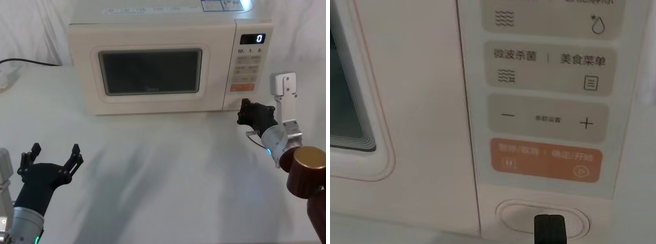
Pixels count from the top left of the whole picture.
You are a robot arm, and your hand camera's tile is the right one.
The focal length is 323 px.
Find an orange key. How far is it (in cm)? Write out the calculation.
Location: (546, 162)
Opposite edges: (491, 154), (601, 167)
Size in pixels = √((601 - 491)² + (167 - 154)²) = 111 px
Real size ≈ 5.8 cm
Depth = focal length · real size / size in pixels = 323 · 5.8 / 111 = 16.9 cm
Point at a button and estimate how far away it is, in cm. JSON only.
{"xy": [518, 215], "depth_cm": 19.6}
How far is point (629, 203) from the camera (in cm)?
26.3
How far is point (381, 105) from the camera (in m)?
0.172
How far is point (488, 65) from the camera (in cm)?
14.7
